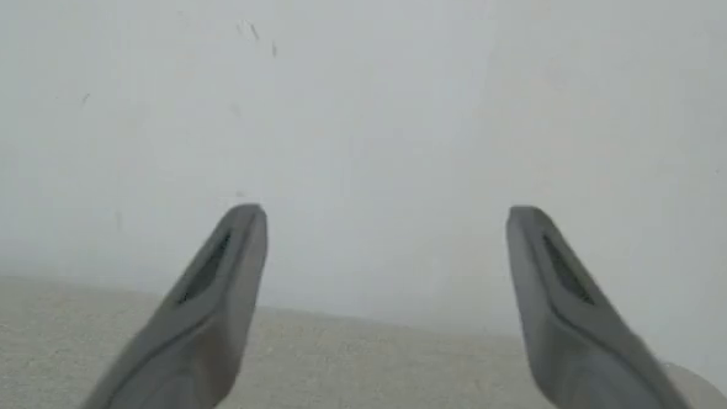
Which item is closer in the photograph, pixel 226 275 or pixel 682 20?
pixel 226 275

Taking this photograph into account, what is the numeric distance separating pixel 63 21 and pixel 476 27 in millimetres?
383

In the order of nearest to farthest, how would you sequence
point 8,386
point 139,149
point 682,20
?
1. point 8,386
2. point 682,20
3. point 139,149

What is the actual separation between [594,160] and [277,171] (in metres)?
0.310

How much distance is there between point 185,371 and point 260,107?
0.529 m

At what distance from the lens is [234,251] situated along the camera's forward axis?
0.321ft

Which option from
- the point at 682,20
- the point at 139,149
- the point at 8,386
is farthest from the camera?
the point at 139,149

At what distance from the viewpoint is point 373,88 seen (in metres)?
0.573

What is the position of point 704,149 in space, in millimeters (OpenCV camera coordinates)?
(327, -53, 566)

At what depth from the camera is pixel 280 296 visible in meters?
0.654

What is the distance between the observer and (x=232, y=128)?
0.598 metres

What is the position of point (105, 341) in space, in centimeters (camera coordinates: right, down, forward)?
(-17.8, 9.5, 43.1)

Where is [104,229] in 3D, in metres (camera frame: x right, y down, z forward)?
(-0.270, 0.026, 0.648)

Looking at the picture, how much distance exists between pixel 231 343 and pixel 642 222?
1.930 feet

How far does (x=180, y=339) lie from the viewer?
81 mm

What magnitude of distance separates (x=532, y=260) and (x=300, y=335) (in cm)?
38.5

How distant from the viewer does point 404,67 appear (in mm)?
564

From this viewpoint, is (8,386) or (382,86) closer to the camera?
(8,386)

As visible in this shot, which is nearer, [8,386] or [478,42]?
[8,386]

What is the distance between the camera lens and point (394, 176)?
0.602 meters

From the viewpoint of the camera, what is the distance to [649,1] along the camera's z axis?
1.728 ft

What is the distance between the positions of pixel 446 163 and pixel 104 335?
333 millimetres

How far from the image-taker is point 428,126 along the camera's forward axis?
0.581 m
